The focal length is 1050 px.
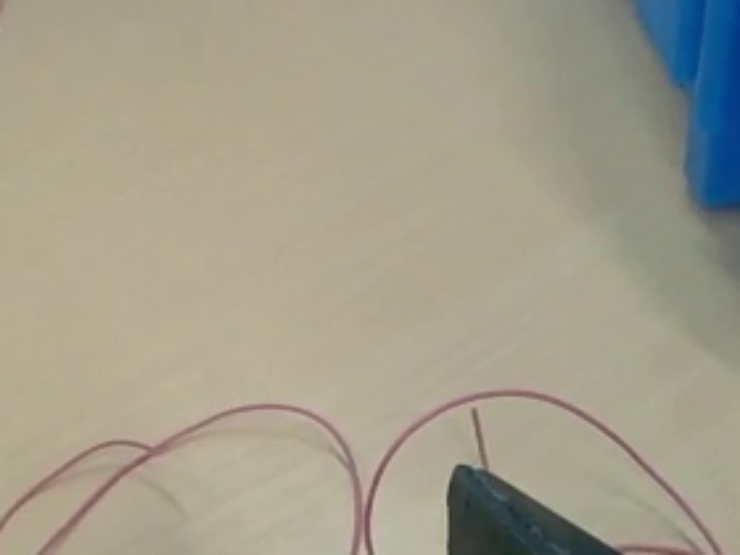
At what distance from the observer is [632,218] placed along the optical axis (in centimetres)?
28.7

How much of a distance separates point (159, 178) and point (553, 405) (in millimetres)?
148

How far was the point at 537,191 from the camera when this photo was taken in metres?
0.299

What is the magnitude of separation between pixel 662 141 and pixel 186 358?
0.143m

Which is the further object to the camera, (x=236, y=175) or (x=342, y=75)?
(x=342, y=75)

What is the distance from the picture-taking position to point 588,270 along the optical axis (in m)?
0.277

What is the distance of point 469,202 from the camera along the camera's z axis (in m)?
0.300

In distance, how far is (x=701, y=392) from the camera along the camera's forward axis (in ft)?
0.813

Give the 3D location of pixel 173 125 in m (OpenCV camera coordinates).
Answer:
(-0.066, -0.050, 0.347)

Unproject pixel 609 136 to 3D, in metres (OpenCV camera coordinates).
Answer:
(0.065, -0.039, 0.309)

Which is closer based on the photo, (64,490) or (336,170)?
(64,490)

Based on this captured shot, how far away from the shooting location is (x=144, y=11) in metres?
0.397

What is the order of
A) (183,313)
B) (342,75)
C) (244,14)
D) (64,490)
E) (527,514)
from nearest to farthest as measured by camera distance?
(527,514) < (64,490) < (183,313) < (342,75) < (244,14)

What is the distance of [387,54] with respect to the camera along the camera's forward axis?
1.153ft

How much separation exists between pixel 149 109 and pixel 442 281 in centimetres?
13.3

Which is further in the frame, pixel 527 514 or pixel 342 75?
pixel 342 75

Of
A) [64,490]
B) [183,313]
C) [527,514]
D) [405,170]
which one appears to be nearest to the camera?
[527,514]

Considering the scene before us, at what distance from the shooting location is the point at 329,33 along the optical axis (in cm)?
36.5

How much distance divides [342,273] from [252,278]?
0.084 ft

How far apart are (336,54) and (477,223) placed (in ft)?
0.312

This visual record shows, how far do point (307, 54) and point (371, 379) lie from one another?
0.140 m

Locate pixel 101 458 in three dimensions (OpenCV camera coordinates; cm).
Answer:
(-6.9, 4.6, 26.0)

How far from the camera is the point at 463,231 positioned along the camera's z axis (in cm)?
29.3
